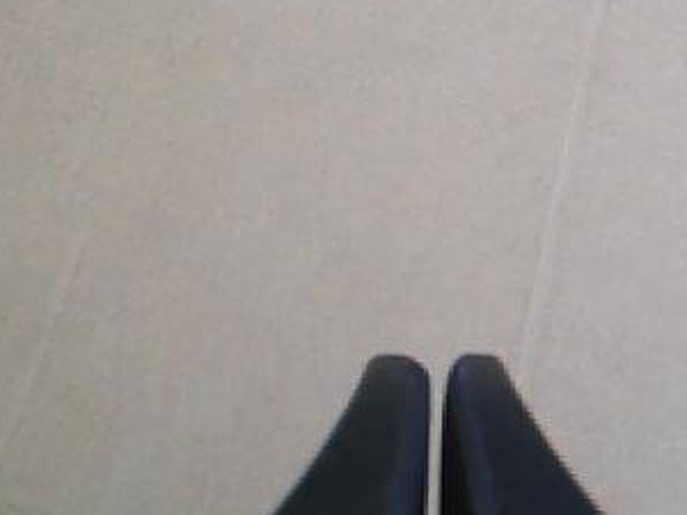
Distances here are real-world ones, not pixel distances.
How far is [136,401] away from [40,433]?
0.024 meters

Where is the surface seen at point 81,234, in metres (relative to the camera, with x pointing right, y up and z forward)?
(-0.069, 0.006, 0.306)

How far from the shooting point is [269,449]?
0.944ft

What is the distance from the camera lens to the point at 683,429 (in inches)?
11.21

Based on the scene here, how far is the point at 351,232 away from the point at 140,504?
0.277 feet

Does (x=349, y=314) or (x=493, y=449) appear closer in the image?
(x=493, y=449)

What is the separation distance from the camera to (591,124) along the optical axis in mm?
309

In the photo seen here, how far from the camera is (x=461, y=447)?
10.0 cm

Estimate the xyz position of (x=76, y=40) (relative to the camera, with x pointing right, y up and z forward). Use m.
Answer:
(-0.075, 0.062, 0.322)

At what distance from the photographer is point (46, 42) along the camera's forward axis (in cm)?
32.3

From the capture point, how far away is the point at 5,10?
326 millimetres

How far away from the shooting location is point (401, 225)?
0.993ft

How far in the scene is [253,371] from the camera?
0.293 metres

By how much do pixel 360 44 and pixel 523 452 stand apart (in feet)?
0.767

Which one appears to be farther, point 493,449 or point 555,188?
point 555,188

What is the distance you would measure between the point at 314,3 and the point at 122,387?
0.391 ft

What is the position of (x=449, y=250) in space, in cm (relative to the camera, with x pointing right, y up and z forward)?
(2.8, 0.2, 30.0)

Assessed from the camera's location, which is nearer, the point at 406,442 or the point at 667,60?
the point at 406,442

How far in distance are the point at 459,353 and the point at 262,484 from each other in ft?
0.190

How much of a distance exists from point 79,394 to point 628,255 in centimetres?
14.5

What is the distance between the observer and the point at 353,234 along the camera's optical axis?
0.992ft
